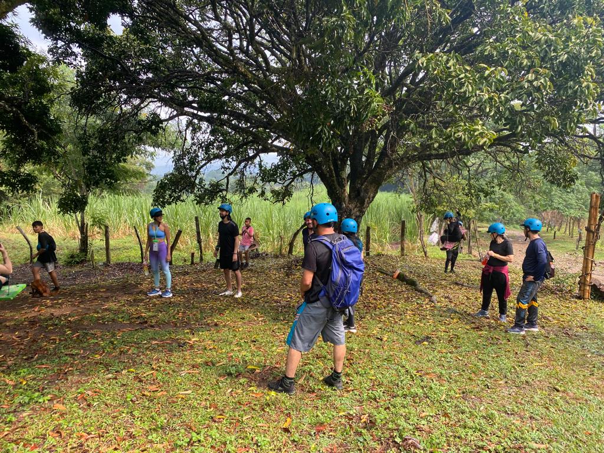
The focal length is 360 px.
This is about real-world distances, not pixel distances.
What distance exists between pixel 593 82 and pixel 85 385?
25.4 feet

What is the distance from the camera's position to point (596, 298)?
7246 mm

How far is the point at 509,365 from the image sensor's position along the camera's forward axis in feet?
13.5

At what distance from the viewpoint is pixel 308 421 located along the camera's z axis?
296cm

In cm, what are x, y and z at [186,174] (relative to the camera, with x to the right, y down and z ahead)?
(-284, -126, 887)

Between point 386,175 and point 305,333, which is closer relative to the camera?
point 305,333

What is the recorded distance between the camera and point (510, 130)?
570cm

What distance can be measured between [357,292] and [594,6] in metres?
7.44

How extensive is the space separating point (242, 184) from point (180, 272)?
9.70 ft

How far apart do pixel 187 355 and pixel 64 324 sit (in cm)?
227

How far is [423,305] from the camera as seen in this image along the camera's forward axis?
21.7ft

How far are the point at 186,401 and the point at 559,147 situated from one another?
7.89 metres

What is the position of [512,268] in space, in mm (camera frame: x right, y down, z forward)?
(6410, 1268, 11031)

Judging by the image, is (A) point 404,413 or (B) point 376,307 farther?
(B) point 376,307

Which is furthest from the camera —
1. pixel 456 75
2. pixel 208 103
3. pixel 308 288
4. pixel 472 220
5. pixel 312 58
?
pixel 472 220

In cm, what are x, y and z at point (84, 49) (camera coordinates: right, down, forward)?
(-382, -309, 634)

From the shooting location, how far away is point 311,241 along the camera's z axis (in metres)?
3.09

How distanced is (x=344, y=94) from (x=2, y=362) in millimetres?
5099

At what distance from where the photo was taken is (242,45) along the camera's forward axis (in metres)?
6.69

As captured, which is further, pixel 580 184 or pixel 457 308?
pixel 580 184

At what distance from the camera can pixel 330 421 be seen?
298 cm

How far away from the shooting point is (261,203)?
15219 millimetres

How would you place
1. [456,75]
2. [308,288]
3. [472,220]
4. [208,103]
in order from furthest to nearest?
1. [472,220]
2. [208,103]
3. [456,75]
4. [308,288]
